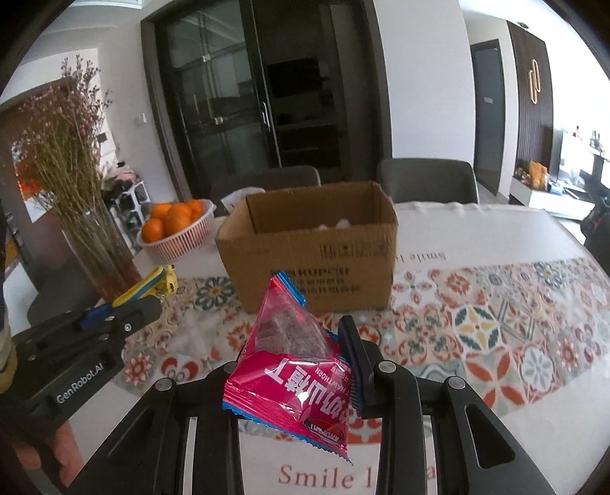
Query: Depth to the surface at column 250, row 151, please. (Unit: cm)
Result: The camera is separated from the surface at column 250, row 151 by 147.0 centimeters.
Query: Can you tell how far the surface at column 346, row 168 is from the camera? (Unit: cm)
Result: The camera is separated from the surface at column 346, row 168 by 161.3 centimeters.
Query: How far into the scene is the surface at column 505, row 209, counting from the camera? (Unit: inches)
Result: The surface at column 505, row 209 is at a depth of 21.4 inches.
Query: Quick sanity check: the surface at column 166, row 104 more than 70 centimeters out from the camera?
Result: yes
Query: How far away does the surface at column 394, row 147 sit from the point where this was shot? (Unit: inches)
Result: Seen from the camera, the surface at column 394, row 147 lies at a depth of 48.9 inches.
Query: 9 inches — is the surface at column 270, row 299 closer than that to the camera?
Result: yes
